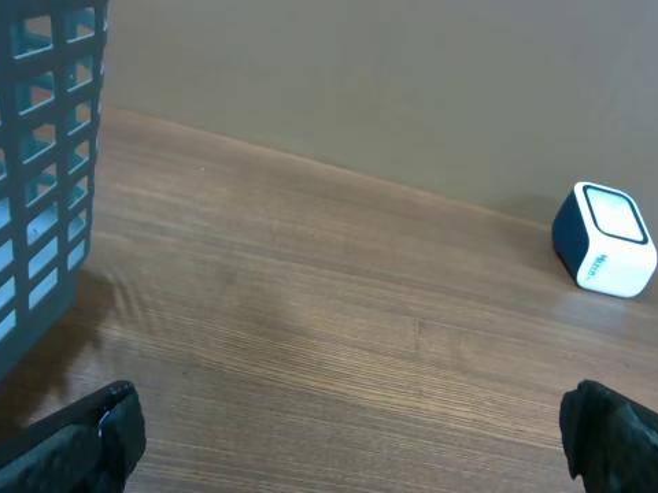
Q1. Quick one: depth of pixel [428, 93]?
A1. I'd say 551 millimeters.

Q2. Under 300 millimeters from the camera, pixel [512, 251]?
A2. no

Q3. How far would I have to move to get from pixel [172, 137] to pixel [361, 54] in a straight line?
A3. Close to 258 millimeters.

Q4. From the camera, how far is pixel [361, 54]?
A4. Roughly 537 millimeters.

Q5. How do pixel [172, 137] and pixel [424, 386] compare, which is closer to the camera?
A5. Closer: pixel [424, 386]

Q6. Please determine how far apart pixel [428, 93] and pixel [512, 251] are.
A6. I get 222 millimeters.

